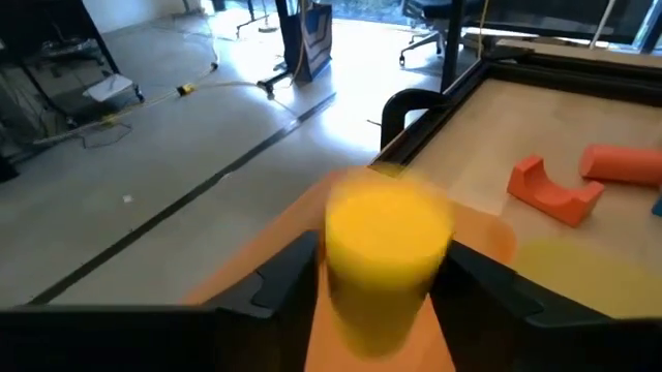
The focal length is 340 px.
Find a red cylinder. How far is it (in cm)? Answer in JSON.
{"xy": [612, 163], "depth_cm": 29.1}
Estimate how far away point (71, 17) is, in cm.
286.5
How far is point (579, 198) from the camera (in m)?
0.255
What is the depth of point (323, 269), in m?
0.253
